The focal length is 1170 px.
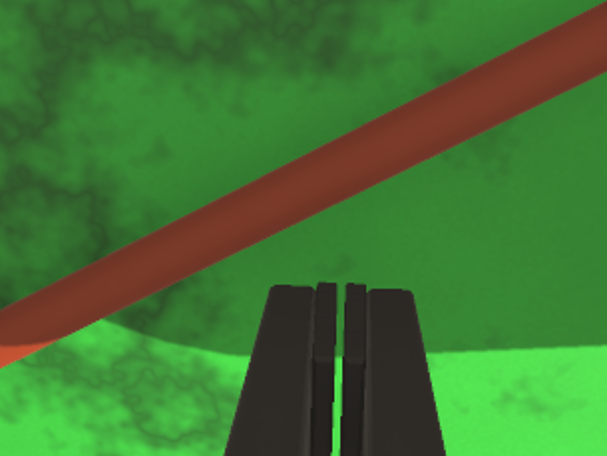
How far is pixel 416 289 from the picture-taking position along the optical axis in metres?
0.155

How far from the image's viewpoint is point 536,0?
0.134m

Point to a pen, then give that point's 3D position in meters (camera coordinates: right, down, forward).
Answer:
(265, 206), at (-0.005, -0.003, 0.143)

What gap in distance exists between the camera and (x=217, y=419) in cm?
16.9

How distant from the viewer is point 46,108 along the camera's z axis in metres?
0.147

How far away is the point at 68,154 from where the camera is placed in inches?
5.90

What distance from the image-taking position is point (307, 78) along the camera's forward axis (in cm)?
14.2
